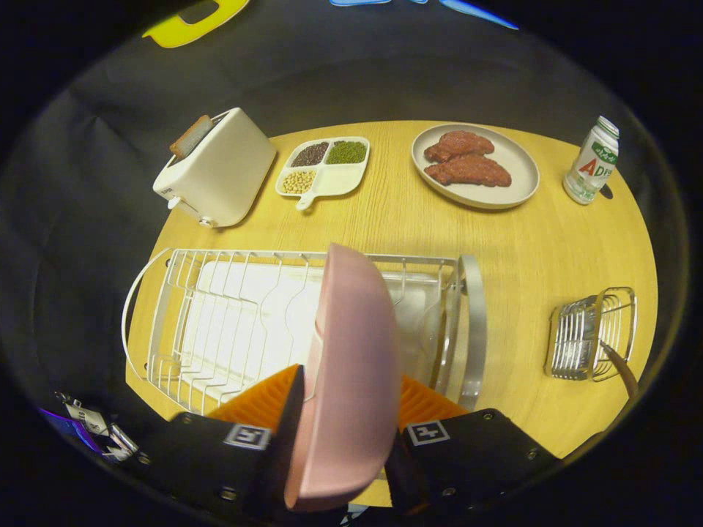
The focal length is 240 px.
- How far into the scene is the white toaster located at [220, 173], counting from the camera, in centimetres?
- ~31.1 cm
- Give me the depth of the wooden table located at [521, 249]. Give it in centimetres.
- ~25.3 cm
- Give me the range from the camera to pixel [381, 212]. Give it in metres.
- ~0.327 m
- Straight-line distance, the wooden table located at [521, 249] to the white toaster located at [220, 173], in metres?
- ~0.447 m
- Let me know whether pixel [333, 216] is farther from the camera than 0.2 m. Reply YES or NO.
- YES
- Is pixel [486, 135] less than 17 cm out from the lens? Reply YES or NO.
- NO
